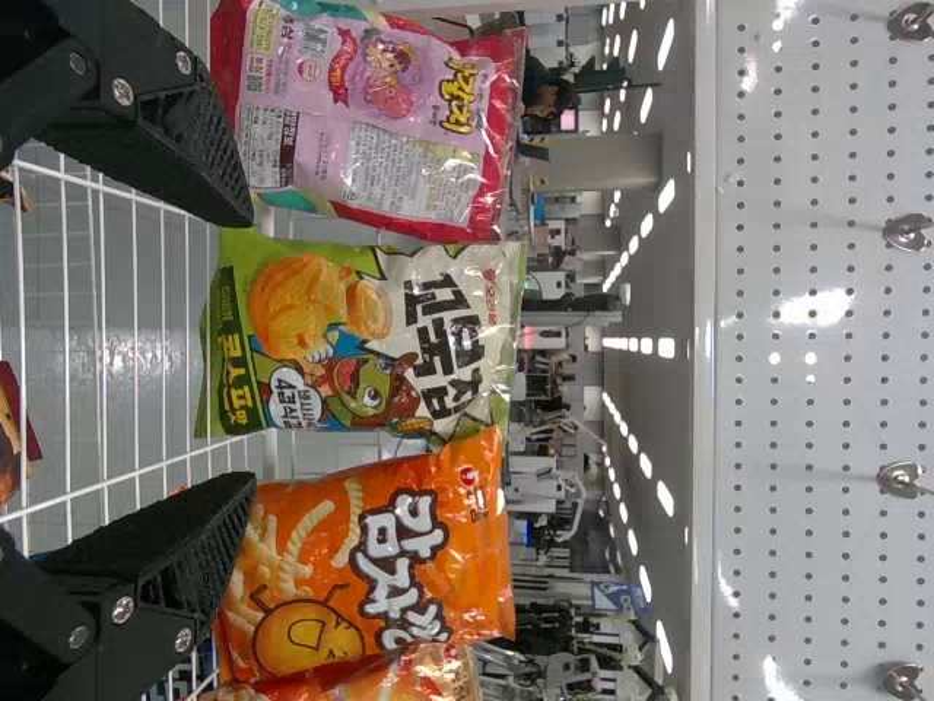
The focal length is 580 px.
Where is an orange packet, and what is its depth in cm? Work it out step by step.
Position in the image: (365, 561)
Edge pixels: (346, 471), (378, 653)
Size in the image = √((378 - 346)² + (653 - 471)²) = 185 px
True size ≈ 13.5 cm
Depth = focal length · true size / size in the image = 580 · 13.5 / 185 = 42.3 cm
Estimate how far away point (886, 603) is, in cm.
40.6
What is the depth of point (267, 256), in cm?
39.7
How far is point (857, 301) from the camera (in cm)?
40.1
